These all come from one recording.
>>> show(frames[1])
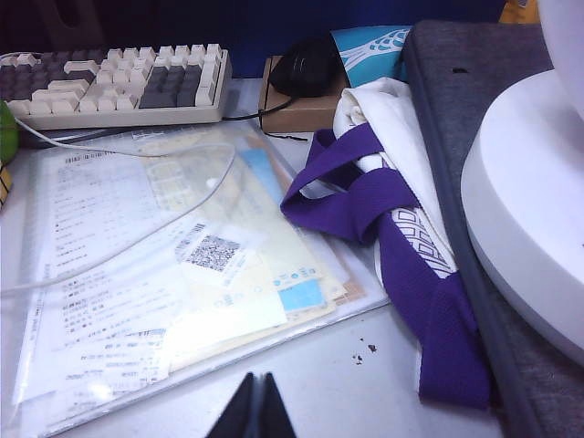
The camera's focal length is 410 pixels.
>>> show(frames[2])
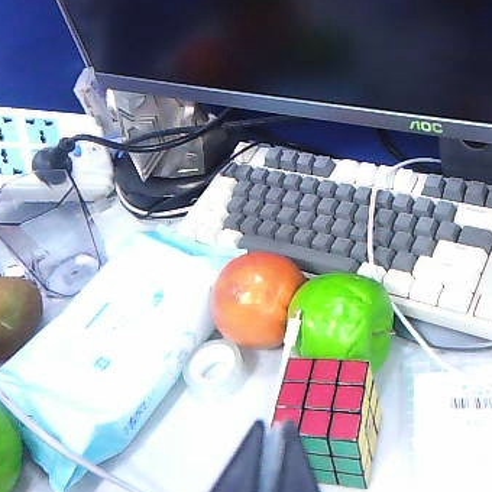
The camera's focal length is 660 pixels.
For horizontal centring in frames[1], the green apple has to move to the right.
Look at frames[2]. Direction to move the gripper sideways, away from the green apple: left.
